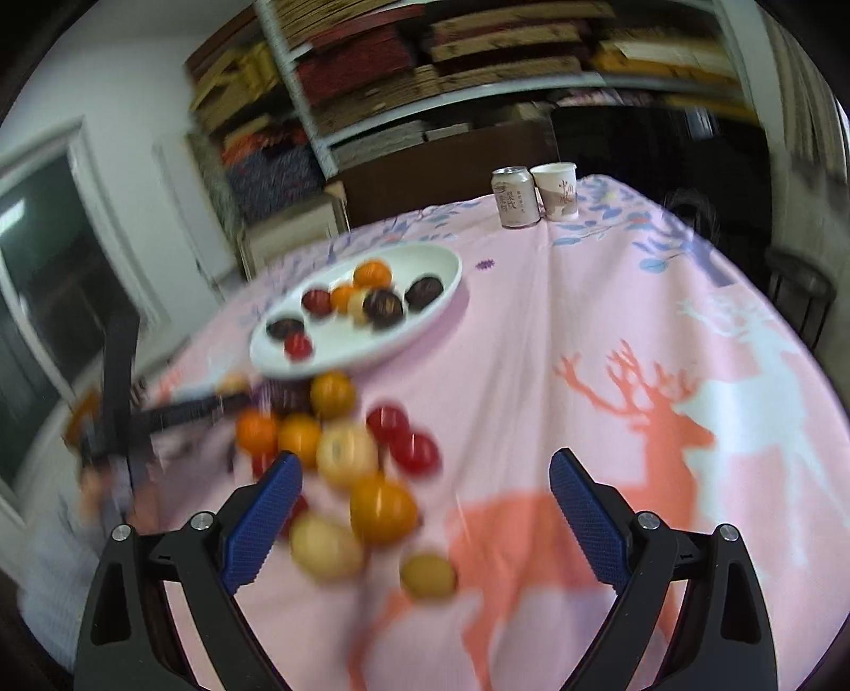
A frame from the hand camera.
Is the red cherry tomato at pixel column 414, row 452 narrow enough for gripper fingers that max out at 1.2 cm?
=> No
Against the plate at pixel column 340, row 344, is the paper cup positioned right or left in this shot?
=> Right
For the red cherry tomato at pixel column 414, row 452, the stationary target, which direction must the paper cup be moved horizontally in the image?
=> Left
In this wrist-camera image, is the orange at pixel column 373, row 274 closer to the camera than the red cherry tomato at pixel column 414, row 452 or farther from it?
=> Farther
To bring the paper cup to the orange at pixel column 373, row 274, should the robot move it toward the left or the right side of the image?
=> Left
